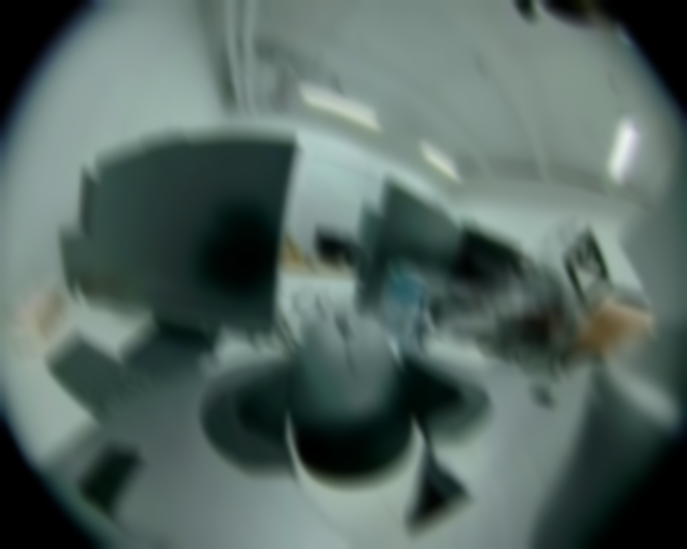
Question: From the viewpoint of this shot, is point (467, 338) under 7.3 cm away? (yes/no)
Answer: no

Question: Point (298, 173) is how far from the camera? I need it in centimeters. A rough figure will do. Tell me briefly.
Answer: The range from the camera to point (298, 173) is 232 cm.

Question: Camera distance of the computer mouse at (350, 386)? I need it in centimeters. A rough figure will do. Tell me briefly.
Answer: The estimated depth of the computer mouse at (350, 386) from the camera is 7 cm.

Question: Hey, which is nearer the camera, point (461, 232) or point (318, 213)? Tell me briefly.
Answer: Comparing point (461, 232) with point (318, 213), the nearer to the camera is point (461, 232).

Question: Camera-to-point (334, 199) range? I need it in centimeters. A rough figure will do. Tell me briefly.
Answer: Point (334, 199) has a depth from the camera of 269 cm.

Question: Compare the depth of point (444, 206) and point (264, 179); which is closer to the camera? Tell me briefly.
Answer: Of point (444, 206) and point (264, 179), the camera is closer to point (264, 179).

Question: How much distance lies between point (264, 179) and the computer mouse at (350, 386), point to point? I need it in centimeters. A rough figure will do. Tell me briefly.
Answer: The segment joining point (264, 179) and the computer mouse at (350, 386) has a length of 26 cm.

